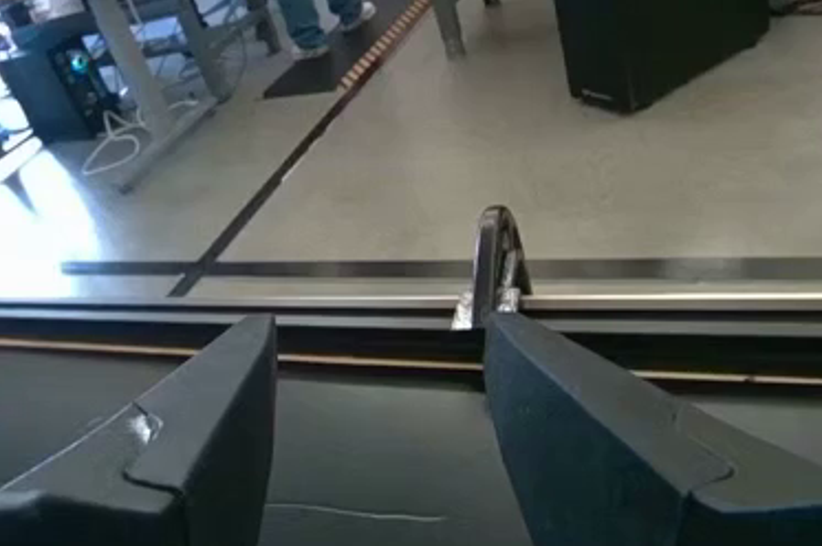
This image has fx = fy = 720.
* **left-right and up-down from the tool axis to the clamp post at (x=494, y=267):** 5.6 cm right, 6.3 cm down
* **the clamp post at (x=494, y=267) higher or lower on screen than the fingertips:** higher
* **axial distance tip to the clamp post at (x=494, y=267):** 17.7 cm
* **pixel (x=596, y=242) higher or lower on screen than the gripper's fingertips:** higher
